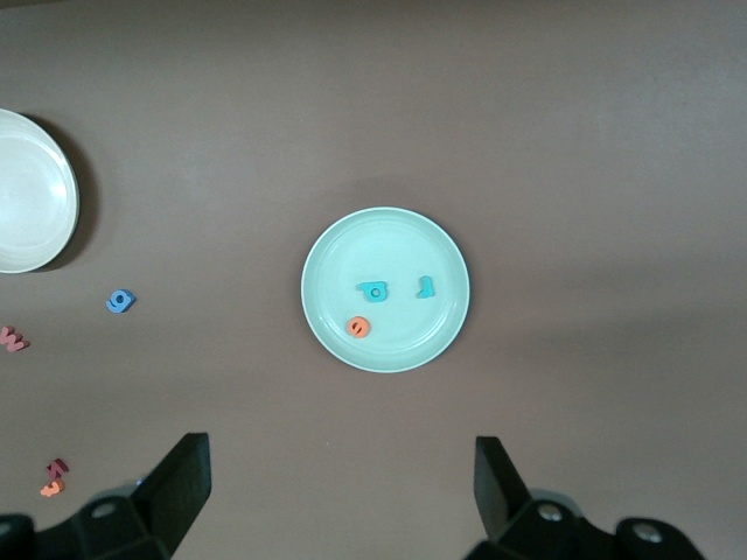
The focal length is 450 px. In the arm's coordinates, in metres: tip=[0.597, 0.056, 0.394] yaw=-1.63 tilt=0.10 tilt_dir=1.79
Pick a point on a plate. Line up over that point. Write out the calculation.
Plate: at (385, 280)
Going straight down, the gripper lands at: (394, 284)
Gap right in the picture ~ -0.011 m
Gap up in the picture ~ 0.005 m
Picture right, in the arm's axes = (cos(yaw), sin(yaw)) = (cos(-1.63), sin(-1.63)) = (-0.059, -0.998)
Picture up, in the arm's axes = (-sin(yaw), cos(yaw)) = (0.998, -0.059)
Move = gap right * picture right + gap up * picture up = -0.011 * (-0.059, -0.998) + 0.005 * (0.998, -0.059) = (0.006, 0.011) m
Target = tip + move = (0.597, 0.056) + (0.006, 0.011) = (0.603, 0.067) m
Distance to move = sqrt(0.006**2 + 0.011**2) = 0.013 m
Already lined up (within 0.02 m)? 0.013 < 0.02, so yes
